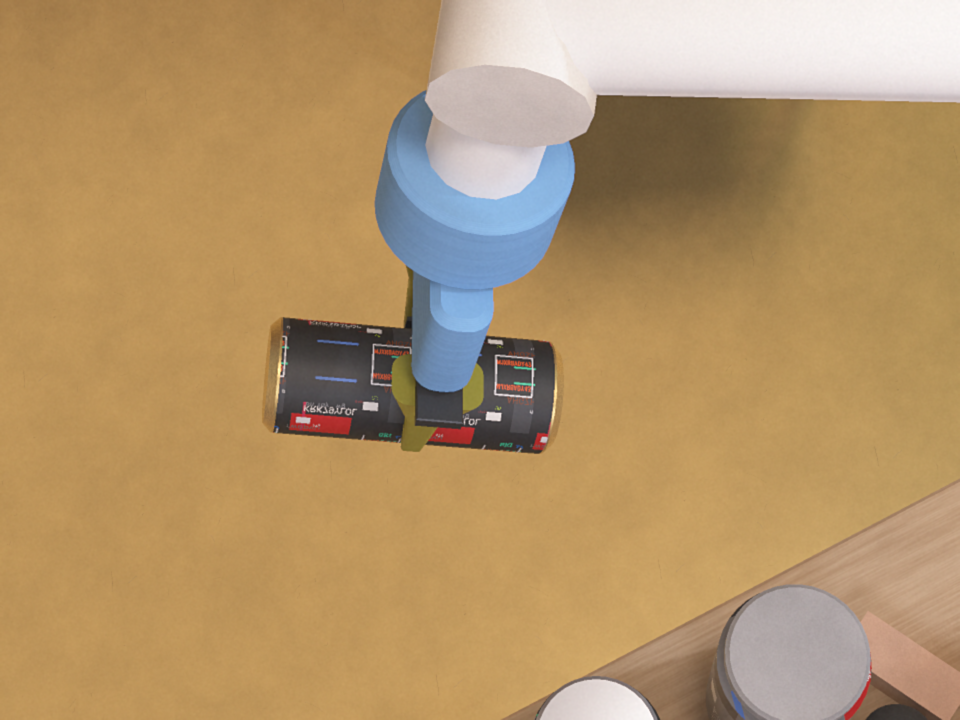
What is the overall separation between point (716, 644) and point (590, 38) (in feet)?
1.57

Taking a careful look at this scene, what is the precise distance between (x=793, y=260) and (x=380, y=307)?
484mm

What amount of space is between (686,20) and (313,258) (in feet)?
5.04

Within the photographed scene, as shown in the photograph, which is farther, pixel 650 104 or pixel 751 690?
pixel 650 104

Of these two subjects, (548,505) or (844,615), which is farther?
(548,505)

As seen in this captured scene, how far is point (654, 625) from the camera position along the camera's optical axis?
73.52 inches

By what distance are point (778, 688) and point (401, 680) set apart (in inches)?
44.00

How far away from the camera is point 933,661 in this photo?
35.47 inches

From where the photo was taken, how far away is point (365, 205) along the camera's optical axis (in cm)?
206.7

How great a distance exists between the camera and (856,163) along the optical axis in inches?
80.15

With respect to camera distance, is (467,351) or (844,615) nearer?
(467,351)

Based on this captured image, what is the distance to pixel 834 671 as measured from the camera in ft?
2.60

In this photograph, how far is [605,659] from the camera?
185.9 centimetres

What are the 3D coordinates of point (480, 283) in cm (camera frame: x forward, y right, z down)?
(65.6, 0.0, -2.9)

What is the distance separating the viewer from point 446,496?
1.94m

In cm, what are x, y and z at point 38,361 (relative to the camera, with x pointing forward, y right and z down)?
(203.0, -52.0, 0.2)

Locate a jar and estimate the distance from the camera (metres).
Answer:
(790, 659), 0.795 metres

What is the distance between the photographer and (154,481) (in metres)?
1.97
